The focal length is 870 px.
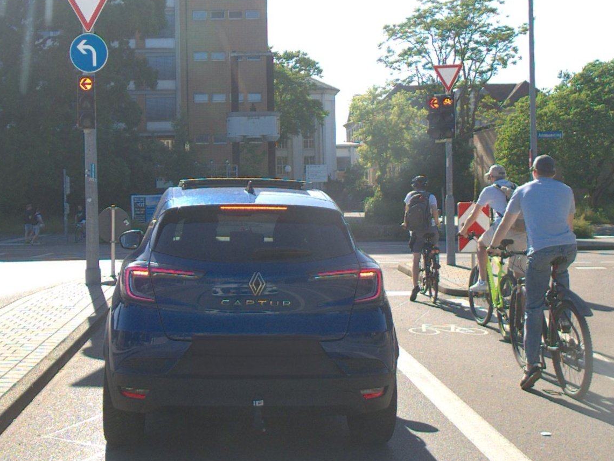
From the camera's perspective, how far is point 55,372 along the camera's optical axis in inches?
279

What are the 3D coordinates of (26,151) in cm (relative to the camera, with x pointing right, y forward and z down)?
(-1631, 4939, -436)

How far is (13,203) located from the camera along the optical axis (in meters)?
50.5

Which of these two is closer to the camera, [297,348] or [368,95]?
[297,348]

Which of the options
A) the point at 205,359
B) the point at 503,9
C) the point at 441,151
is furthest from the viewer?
the point at 503,9

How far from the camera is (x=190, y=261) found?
4.92 m

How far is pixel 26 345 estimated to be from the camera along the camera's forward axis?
8.01m

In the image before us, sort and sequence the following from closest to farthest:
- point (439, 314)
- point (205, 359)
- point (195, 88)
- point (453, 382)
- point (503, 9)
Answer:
point (205, 359) < point (453, 382) < point (439, 314) < point (503, 9) < point (195, 88)

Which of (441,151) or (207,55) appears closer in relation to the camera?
(441,151)

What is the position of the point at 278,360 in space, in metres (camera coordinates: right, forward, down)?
(-0.17, 5.03, 0.71)

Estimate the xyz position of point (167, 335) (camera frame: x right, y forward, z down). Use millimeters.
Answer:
(-778, 4819, 556)

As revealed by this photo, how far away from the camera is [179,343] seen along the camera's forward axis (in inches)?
189

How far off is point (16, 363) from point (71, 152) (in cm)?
4811

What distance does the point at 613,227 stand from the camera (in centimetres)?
4234

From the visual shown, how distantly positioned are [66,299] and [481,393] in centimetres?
630

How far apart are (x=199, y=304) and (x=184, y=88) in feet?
247

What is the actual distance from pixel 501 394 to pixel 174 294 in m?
3.19

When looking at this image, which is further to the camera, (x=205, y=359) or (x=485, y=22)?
(x=485, y=22)

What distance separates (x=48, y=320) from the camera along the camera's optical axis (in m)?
9.64

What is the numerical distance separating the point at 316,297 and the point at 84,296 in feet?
24.7

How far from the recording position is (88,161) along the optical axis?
54687mm

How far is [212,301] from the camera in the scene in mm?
4834

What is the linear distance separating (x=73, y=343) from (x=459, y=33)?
66.6m
